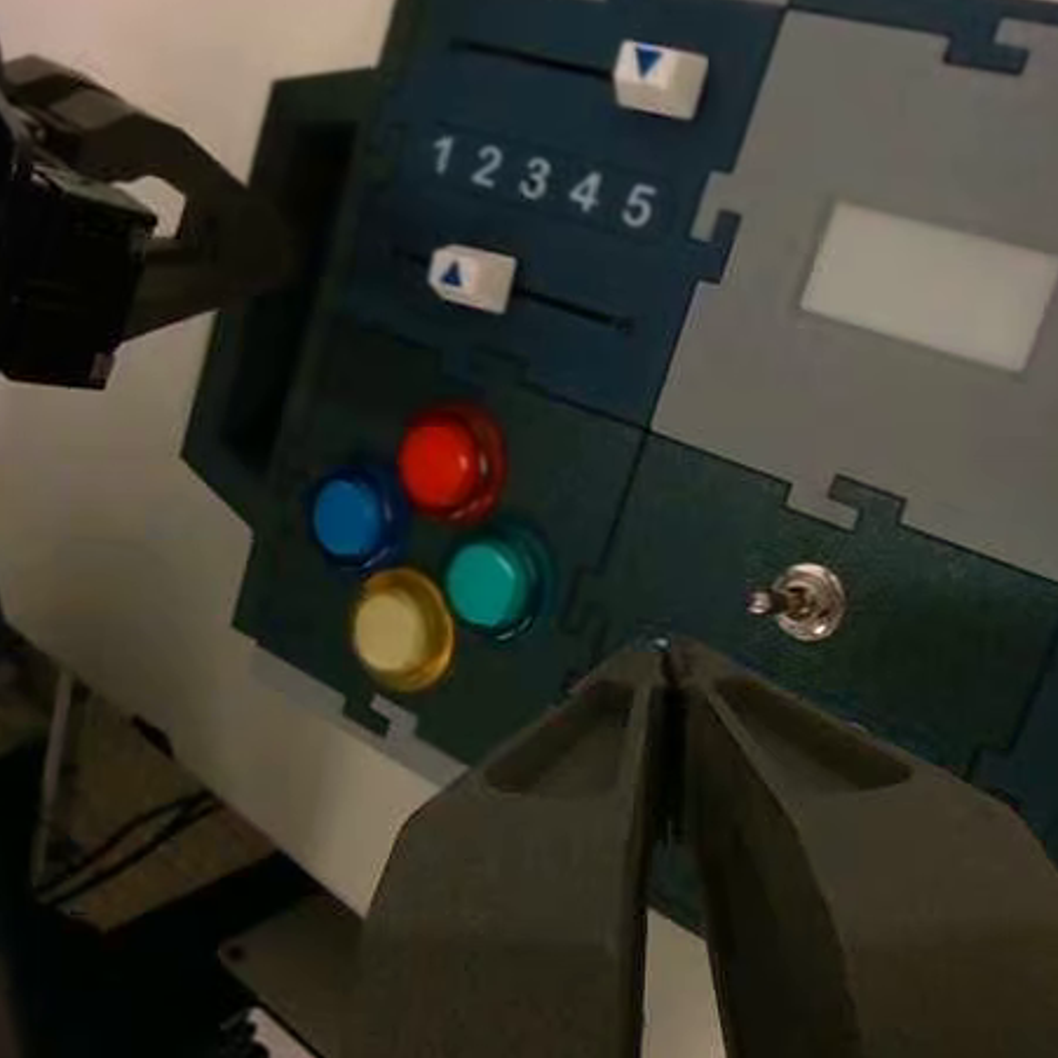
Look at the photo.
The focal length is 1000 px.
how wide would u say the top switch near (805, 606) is 1.7 centimetres
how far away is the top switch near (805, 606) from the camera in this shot 22.3 centimetres
